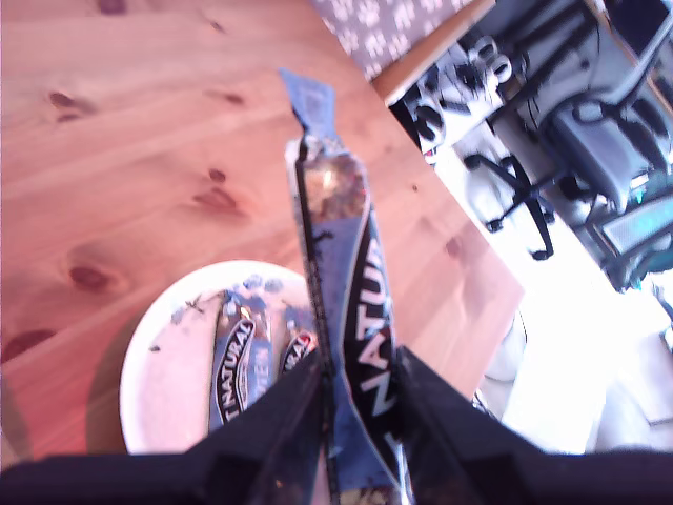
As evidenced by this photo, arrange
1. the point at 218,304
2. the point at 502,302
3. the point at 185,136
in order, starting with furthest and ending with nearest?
the point at 502,302
the point at 185,136
the point at 218,304

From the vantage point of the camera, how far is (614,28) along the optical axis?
7.281 ft

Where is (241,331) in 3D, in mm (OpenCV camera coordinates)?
(-73, 52, 340)

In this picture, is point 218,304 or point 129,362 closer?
point 129,362

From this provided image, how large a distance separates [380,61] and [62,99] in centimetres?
46.5

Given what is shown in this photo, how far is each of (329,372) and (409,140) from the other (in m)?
0.598

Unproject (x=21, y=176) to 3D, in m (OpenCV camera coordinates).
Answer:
(-0.220, -0.056, 0.326)

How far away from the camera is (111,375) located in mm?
304

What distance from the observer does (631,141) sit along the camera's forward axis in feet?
6.027

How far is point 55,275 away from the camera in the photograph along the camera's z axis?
311mm

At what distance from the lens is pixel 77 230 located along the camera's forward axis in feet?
1.090

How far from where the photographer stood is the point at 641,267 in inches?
90.70

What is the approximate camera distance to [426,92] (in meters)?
1.474

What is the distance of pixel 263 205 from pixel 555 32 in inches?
96.31

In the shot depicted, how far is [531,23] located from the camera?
231.3 cm

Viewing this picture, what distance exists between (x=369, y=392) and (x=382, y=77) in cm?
67.9

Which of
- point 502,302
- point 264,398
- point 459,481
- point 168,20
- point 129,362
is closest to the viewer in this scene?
point 459,481

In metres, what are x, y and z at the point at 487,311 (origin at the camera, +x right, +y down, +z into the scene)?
(0.180, 0.067, 0.597)

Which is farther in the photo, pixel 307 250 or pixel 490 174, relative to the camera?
pixel 490 174

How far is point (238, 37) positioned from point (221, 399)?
0.412m

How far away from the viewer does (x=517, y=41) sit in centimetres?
238.5

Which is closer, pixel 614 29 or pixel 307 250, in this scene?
pixel 307 250

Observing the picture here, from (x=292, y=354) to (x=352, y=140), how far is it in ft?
1.048
